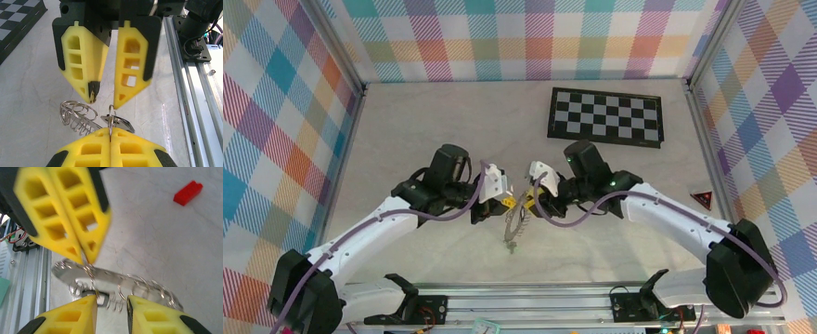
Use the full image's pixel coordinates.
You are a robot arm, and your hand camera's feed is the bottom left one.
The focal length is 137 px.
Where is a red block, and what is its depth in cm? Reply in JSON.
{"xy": [188, 192], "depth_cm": 31.6}
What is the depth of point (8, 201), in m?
0.072
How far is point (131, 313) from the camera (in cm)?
7.5
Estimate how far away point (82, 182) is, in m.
0.073
